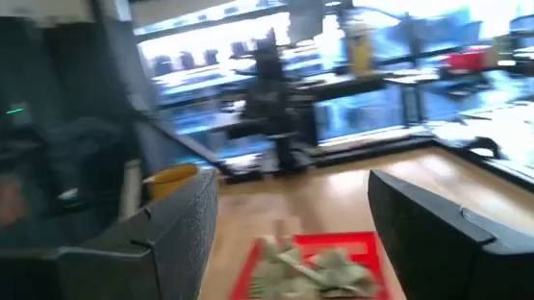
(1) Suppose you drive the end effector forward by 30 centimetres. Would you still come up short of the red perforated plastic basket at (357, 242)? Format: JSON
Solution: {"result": false}
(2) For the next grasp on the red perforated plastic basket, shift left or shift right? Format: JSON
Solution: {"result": "right"}
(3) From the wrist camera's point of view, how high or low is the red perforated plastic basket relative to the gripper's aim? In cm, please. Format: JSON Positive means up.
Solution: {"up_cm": -20.1}
